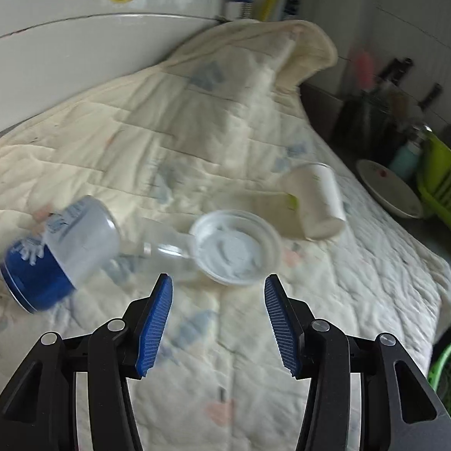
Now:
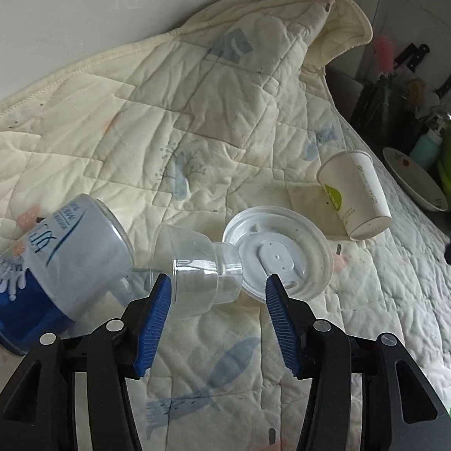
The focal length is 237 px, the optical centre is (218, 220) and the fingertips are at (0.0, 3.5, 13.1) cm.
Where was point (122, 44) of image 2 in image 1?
[119, 76]
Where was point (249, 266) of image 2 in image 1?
[212, 256]
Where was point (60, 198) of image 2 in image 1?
[68, 199]
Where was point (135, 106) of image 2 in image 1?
[129, 128]
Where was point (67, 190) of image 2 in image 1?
[74, 192]
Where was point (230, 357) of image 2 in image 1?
[190, 324]
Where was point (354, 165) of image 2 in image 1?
[311, 175]
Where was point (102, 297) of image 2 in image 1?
[97, 272]
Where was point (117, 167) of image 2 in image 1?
[114, 177]
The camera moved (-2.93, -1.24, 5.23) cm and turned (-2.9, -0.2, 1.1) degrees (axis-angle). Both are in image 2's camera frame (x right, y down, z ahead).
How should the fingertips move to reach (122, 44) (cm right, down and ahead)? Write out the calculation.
Same point in image 1: (119, 76)
Lens distortion: too large to triangulate
Depth by eye ~ 17.7 cm
Right of the camera ~ -9.8 cm
Down from the camera ~ -18.0 cm
From the fingertips = (right, down, depth) - fingertips = (-9.8, -18.0, 17.7) - (0.0, 3.5, 13.1) = (-9.8, -21.5, 4.6) cm
Would the fingertips close on that exact spot? no
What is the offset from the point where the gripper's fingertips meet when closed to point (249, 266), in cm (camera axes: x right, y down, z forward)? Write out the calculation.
Same point in image 1: (212, 256)
Lens distortion: small
Corrected for the turn = (212, 256) rotated by (2.9, 0.2, -1.1) degrees = (213, 244)
Shift in x = 213 - 249 = -36 px
Pixels from centre = 213 - 218 = -5 px
Depth = (focal length * move right - pixels from centre * move ahead) / shift = (237 * (-2.93) - (-5) * 5.23) / (-36) = (-694.41 - (-26.15)) / (-36) = -668.26 / (-36) = 18.6 cm
Right of the camera = (x - centre x) * depth / focal length = (249 - 218) * 18.6 / 237 = 2.4 cm
Down from the camera = (y - centre y) * depth / focal length = (266 - 220) * 18.6 / 237 = 3.6 cm
From the fingertips = (right, down, depth) - fingertips = (2.4, 3.6, 18.6) - (0.0, 3.5, 13.1) = (2.4, 0.1, 5.5) cm
Would the fingertips close on that exact spot? no
